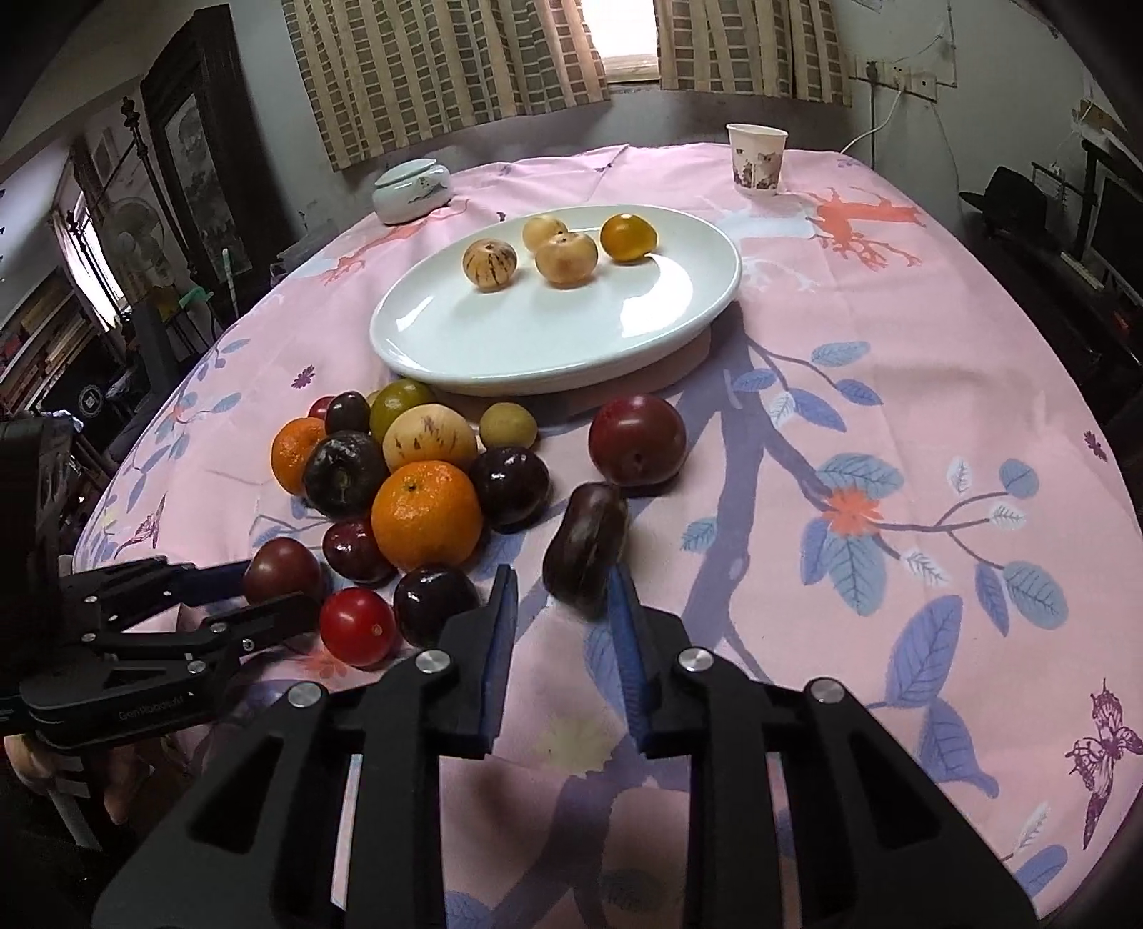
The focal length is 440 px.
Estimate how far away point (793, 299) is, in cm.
25.3
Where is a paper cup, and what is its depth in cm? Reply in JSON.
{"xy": [756, 159], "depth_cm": 36.8}
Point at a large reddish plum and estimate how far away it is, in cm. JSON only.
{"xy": [636, 440], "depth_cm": 16.8}
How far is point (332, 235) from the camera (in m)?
1.016
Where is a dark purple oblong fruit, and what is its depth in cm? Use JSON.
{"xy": [586, 547], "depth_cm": 14.2}
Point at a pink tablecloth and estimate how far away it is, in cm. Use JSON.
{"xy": [894, 372], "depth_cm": 19.4}
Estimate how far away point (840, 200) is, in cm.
35.2
